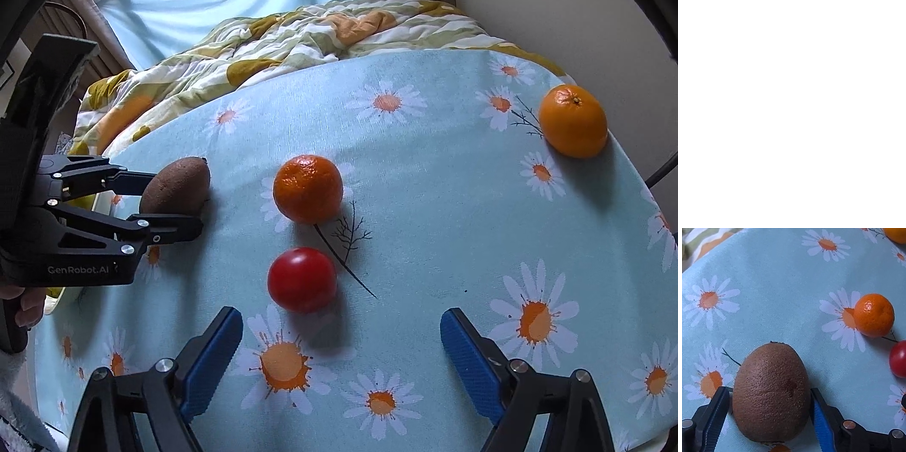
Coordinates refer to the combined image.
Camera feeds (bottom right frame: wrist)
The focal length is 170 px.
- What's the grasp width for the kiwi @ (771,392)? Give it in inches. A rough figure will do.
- 2 in
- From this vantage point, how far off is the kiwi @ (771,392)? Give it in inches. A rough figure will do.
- 4 in
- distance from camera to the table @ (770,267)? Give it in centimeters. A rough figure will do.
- 16 cm
